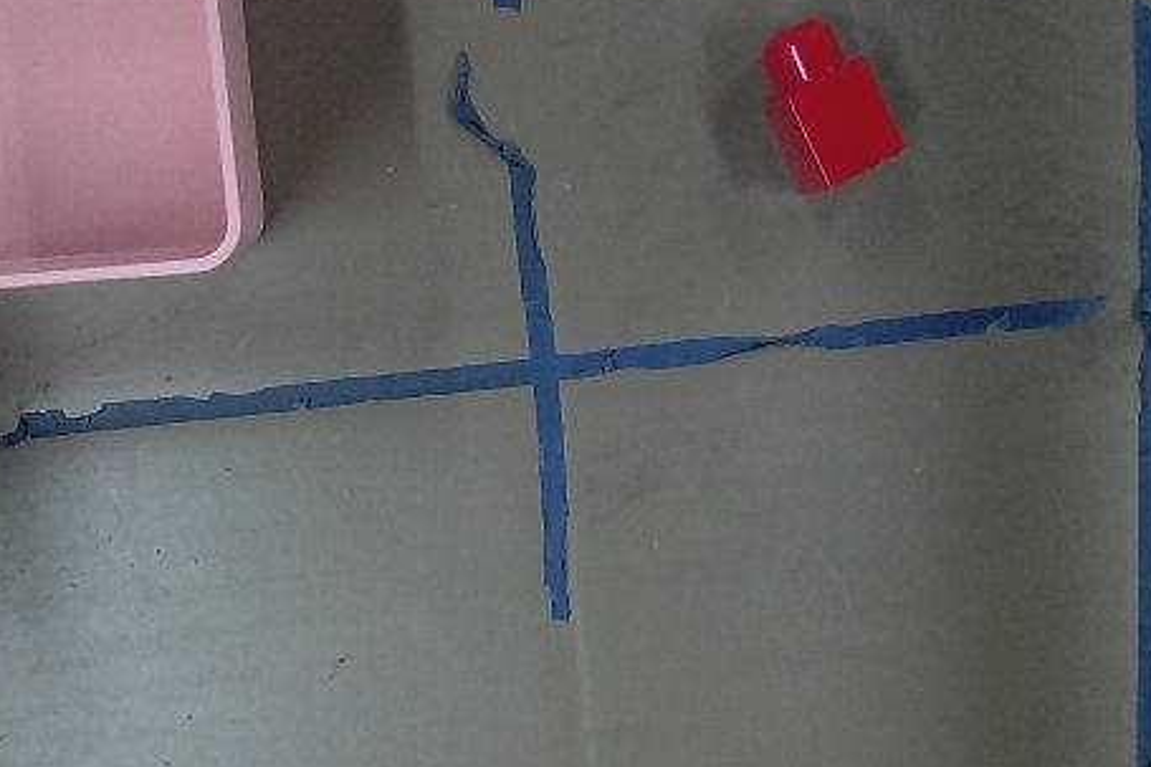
Report the longest visible dimension of the red block at (830, 102). [m] Round it. Leave out the unit. -> 0.06
what is distance of the red block at (830, 102) to the camera
[m] Round it. Leave out the unit. -> 0.41
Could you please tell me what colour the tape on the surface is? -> The tape is blue.
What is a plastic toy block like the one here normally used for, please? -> Building and stacking in play.
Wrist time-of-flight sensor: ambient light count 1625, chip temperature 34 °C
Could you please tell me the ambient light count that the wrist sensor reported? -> 1625 counts.
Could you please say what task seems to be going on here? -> It looks like a pick-and-place task, perhaps putting the toy block into the open container.
